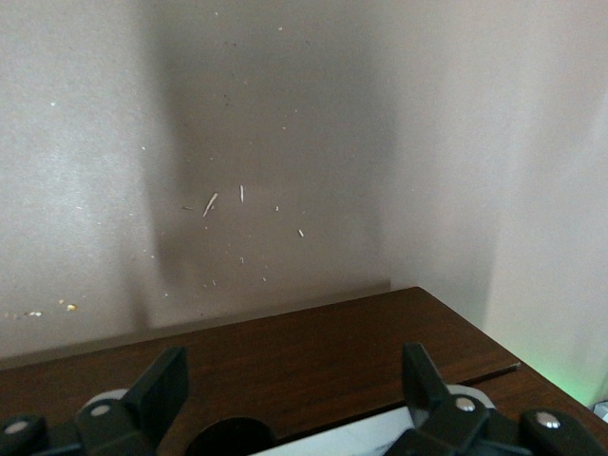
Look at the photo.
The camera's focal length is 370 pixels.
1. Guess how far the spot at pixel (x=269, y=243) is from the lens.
From the look of it, the spot at pixel (x=269, y=243) is 10.1 inches from the camera.
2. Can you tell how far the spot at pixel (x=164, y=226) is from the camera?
The estimated depth of the spot at pixel (x=164, y=226) from the camera is 9.1 inches.
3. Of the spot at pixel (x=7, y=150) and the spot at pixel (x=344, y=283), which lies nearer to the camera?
In the comparison between the spot at pixel (x=7, y=150) and the spot at pixel (x=344, y=283), the closer to the camera is the spot at pixel (x=7, y=150).
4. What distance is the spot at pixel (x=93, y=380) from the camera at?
Relative to the camera, the spot at pixel (x=93, y=380) sits at a depth of 8.1 inches.
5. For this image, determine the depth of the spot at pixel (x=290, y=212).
From the lens, the spot at pixel (x=290, y=212) is about 10.0 inches away.
